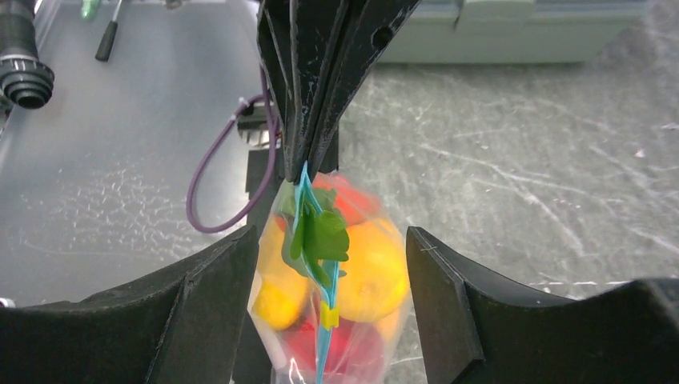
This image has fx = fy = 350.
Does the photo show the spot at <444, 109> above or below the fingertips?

above

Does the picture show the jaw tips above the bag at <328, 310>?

yes

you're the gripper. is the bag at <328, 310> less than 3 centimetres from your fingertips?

no

